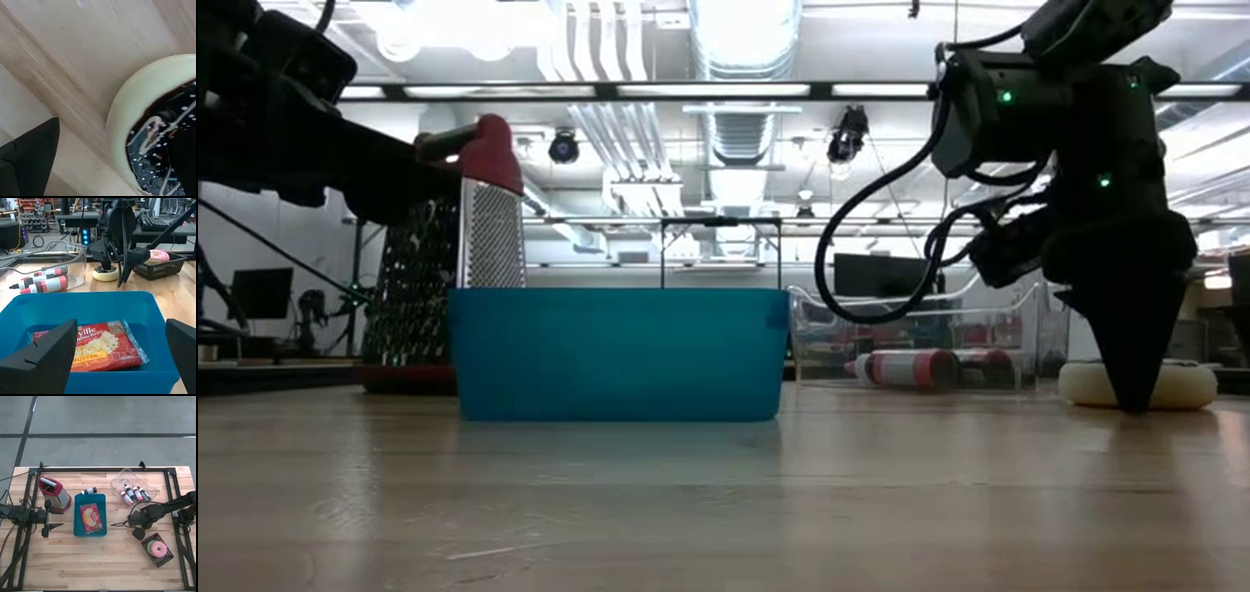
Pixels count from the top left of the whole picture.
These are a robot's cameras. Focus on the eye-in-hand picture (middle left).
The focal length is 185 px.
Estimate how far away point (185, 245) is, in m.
0.968
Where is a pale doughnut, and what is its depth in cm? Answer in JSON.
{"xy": [105, 275], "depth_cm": 54.7}
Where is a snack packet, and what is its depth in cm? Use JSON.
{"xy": [93, 344], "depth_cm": 29.0}
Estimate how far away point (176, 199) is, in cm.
432.6
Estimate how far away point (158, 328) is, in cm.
28.6
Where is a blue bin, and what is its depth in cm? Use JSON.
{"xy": [20, 317], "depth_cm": 34.5}
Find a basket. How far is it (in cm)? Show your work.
Position in the image: (158, 266)
Edge pixels: (138, 275), (185, 259)
Size in the image = √((185 - 138)² + (275 - 259)²) = 50 px
Physical size ≈ 15.5 cm
Distance from the camera = focal length × physical size / size in the image = 185 × 15.5 / 50 = 57.4 cm
